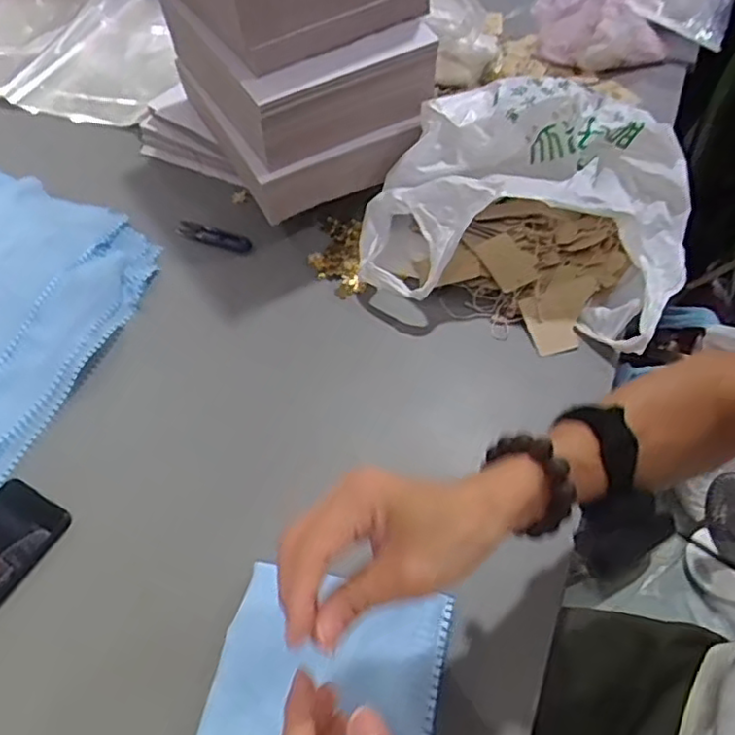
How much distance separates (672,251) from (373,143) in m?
0.33

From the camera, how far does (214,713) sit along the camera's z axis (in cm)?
46.2

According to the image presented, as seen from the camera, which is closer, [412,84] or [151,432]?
[151,432]

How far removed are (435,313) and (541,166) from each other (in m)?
0.20

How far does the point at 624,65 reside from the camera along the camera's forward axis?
3.086ft

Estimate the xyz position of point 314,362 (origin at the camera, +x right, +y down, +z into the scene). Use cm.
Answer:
(-5.4, -0.5, 69.1)

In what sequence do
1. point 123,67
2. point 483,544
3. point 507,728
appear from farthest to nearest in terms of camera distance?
point 123,67
point 507,728
point 483,544

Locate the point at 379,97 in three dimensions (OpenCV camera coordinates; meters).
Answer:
(0.013, -0.284, 0.709)

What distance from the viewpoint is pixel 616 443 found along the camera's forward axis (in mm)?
421

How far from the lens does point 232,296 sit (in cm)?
73.0

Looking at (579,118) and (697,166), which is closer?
(579,118)

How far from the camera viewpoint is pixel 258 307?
2.372 feet

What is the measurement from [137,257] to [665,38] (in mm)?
760

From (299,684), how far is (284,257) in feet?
1.59

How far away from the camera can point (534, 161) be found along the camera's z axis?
72.1 centimetres

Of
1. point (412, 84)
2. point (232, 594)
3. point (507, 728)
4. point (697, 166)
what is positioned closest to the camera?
point (507, 728)

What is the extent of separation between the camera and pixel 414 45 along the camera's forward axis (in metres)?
0.69

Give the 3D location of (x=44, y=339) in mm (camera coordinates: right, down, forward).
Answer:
(-318, -27, 663)

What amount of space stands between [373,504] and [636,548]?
18.7 cm

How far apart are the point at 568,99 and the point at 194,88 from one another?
43.4cm

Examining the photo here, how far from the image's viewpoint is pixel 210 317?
2.355 ft

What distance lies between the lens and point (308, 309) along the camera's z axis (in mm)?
709

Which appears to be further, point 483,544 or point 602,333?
point 602,333
